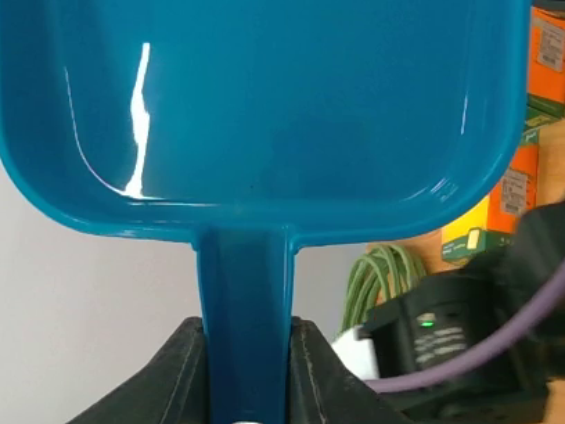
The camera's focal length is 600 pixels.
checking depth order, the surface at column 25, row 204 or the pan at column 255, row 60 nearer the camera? Of the surface at column 25, row 204 and the pan at column 255, row 60, the camera is closer to the pan at column 255, row 60.
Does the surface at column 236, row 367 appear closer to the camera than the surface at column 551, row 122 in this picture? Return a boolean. True
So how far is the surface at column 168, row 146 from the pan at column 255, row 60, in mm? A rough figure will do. The surface at column 168, row 146 and the pan at column 255, row 60 are 29 mm apart.
